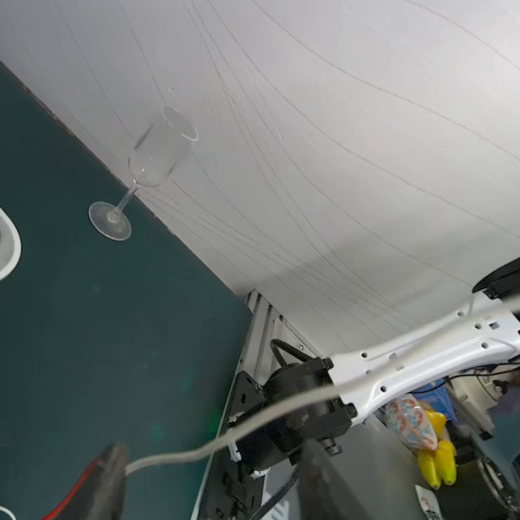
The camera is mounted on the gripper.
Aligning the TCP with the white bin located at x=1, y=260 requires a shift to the left.
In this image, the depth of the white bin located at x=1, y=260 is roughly 0.328 meters.
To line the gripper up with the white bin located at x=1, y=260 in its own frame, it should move 0.190 meters to the left and 0.060 meters down.
